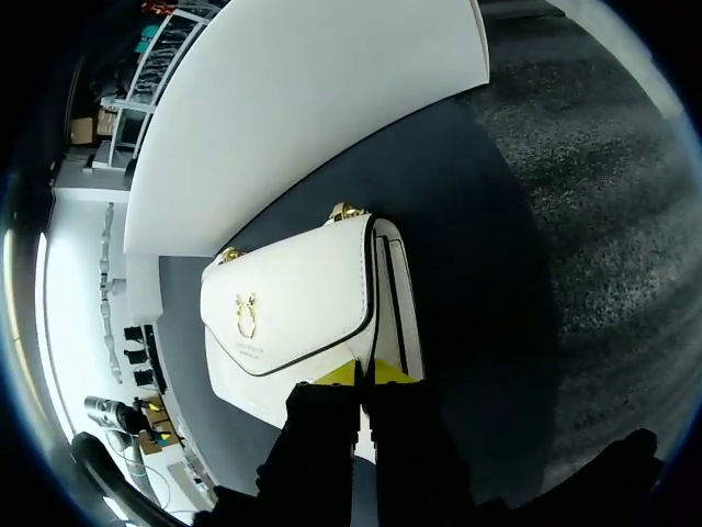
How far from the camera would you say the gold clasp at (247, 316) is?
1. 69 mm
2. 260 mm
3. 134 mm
3
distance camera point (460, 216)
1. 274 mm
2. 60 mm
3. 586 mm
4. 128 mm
4
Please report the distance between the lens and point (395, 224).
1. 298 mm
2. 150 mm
2
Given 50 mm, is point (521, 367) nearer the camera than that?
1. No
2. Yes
1
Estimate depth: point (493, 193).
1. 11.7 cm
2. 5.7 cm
1
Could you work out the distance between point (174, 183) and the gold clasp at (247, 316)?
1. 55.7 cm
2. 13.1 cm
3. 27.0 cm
2
